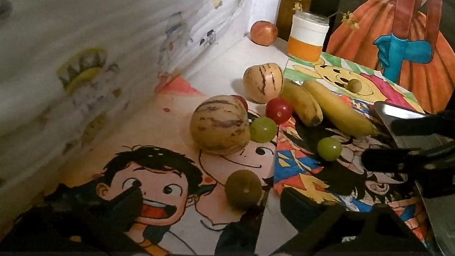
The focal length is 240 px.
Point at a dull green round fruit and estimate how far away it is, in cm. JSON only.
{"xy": [243, 187], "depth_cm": 15.7}
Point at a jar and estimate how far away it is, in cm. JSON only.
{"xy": [310, 27], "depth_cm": 43.7}
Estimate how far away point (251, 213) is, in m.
0.165
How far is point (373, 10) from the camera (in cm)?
59.1
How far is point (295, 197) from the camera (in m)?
0.119
